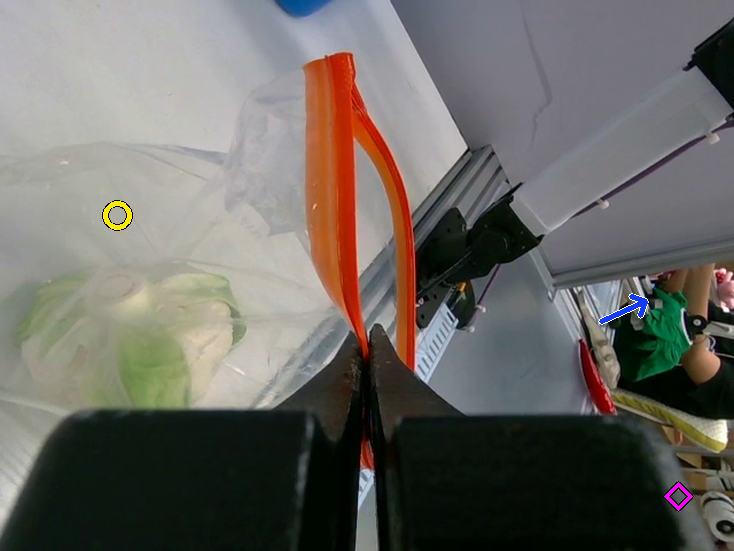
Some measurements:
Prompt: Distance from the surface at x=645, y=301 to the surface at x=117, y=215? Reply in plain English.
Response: About 138 centimetres.

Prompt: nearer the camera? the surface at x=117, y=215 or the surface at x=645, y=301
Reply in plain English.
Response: I'd say the surface at x=117, y=215.

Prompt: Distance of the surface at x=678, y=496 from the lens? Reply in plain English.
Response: The depth is 3 centimetres.

